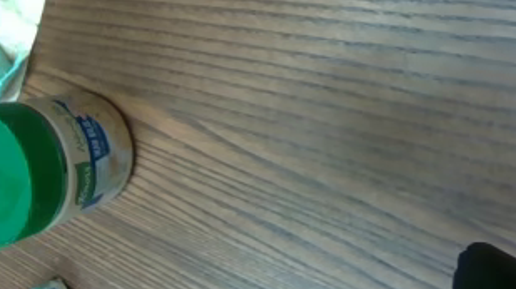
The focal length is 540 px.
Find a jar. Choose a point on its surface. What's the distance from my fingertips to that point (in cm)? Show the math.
Where the fingertips would meet: pixel (195, 270), depth ≈ 9.5 cm
Jar: pixel (32, 156), depth ≈ 24.0 cm
Ahead = object depth − fingertip depth = 24.0 − 9.5 = 14.5 cm
Right of the fingertips ≈ -7.3 cm
Down from the fingertips ≈ 0.3 cm
Distance = √(ahead² + right² + down²) = √(14.5² + (-7.3)² + 0.3²) = 16.2 cm
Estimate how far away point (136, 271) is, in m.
0.314
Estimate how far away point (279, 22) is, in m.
0.267
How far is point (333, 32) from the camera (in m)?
0.255
